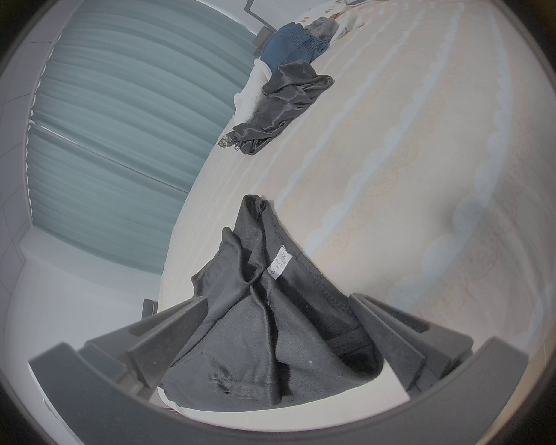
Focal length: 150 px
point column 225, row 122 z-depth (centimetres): 126
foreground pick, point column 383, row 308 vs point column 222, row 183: point column 383, row 308
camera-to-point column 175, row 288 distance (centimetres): 50
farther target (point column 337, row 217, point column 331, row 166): point column 331, row 166
